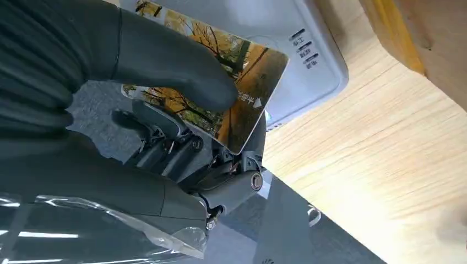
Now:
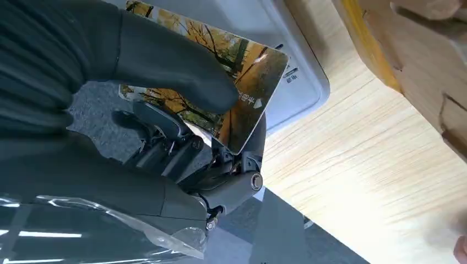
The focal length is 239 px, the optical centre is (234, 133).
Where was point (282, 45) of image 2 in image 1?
[303, 30]
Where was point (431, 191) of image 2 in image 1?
[445, 184]
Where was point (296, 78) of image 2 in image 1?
[316, 64]
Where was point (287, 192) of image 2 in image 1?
[298, 184]
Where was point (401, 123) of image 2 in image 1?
[418, 113]
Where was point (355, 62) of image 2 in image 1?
[376, 48]
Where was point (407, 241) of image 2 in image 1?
[417, 235]
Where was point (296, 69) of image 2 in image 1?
[316, 55]
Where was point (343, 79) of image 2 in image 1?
[362, 65]
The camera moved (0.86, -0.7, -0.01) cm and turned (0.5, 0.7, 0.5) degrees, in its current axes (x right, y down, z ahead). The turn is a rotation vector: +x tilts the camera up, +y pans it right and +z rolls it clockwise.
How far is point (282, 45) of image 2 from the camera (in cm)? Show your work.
Same point in image 1: (303, 30)
Lens distortion: small
Corrected for the turn = (303, 30) rotated by (-0.5, -0.7, -0.5) degrees = (299, 32)
Parallax in x = 299 - 282 = 17 px
Pixels from centre = 299 - 234 = 65 px
Depth = (focal length × move right - pixels from centre × move ahead) / parallax = (239 × 0.86 - 65 × (-0.01)) / 17 = (205.54 - (-0.65)) / 17 = 206.19 / 17 = 12.1 cm
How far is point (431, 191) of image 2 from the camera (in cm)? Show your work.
Same point in image 1: (445, 184)
Lens distortion: small
Corrected for the turn = (445, 184) rotated by (-0.5, -0.7, -0.5) degrees = (441, 184)
Parallax in x = 441 - 431 = 10 px
Pixels from centre = 441 - 234 = 207 px
Depth = (focal length × move right - pixels from centre × move ahead) / parallax = (239 × 0.86 - 207 × (-0.01)) / 10 = (205.54 - (-2.07)) / 10 = 207.61 / 10 = 20.8 cm
